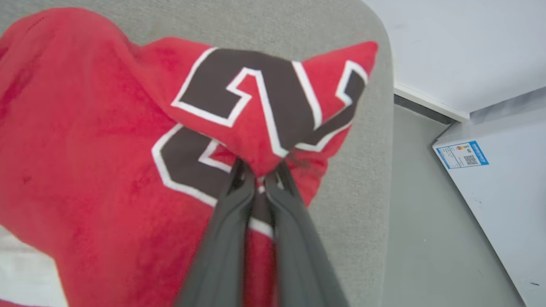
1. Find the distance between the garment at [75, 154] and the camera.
Approximately 0.144 metres.
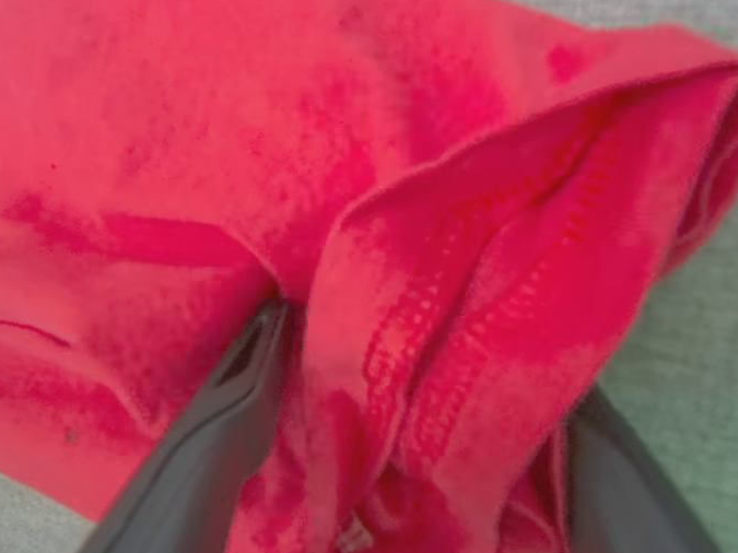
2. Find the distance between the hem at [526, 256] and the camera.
Approximately 0.078 metres.
